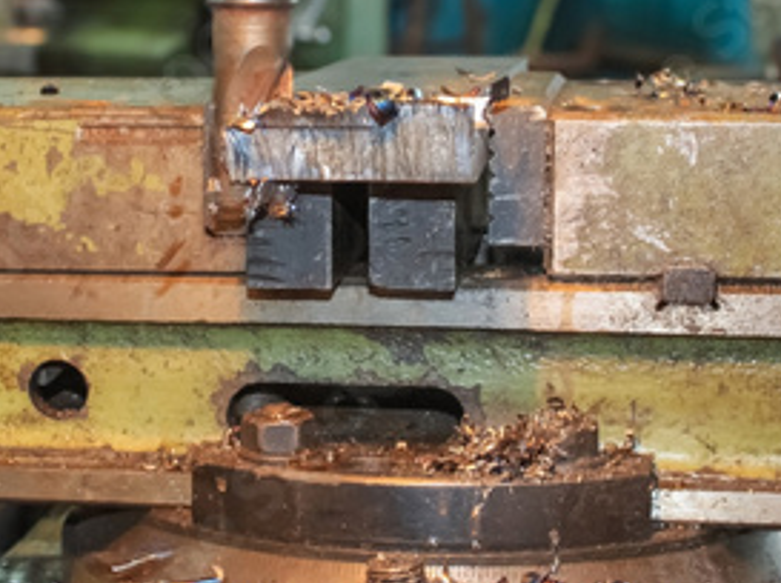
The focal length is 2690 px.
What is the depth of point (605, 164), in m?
1.24
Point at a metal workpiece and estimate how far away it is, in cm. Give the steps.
Location: (373, 124)
Opposite edges: (227, 147), (504, 92)
Span in the image = sqrt((504 - 227)**2 + (147 - 92)**2) = 282 px
True span ~ 12.5 cm
Depth = focal length * true span / span in the image = 2690 * 12.5 / 282 = 119.2 cm
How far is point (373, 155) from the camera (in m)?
1.19
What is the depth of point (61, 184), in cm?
129.0
